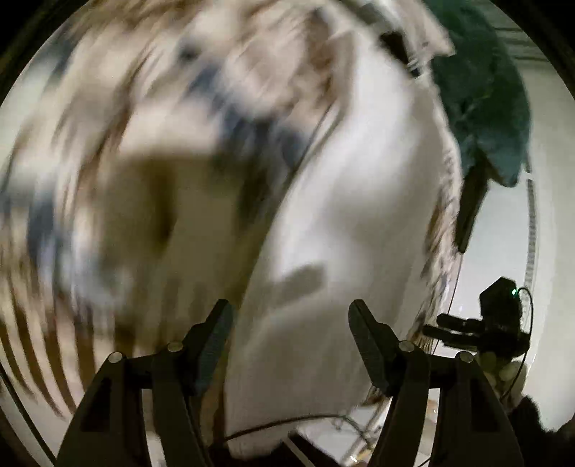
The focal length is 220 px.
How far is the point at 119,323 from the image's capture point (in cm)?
11.2

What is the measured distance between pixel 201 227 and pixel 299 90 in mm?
156

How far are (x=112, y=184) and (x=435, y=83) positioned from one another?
0.703 m

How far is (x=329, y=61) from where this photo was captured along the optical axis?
18.9cm

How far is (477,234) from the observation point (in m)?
0.608

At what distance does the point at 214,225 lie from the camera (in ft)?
0.484

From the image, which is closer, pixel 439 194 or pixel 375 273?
pixel 375 273

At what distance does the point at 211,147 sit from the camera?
0.139 meters

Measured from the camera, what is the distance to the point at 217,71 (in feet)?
0.422

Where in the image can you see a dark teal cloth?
(482, 89)

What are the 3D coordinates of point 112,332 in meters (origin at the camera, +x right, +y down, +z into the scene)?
(-0.125, 0.064, 0.109)

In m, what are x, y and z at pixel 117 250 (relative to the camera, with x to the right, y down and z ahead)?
(-0.110, 0.005, 0.110)

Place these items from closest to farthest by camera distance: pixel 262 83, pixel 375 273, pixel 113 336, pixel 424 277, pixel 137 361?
pixel 137 361, pixel 113 336, pixel 262 83, pixel 375 273, pixel 424 277

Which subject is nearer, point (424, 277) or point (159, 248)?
point (159, 248)

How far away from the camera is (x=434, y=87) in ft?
1.250

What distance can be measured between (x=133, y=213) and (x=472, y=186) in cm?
76.5

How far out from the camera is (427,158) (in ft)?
1.122

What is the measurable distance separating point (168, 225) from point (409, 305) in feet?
1.201
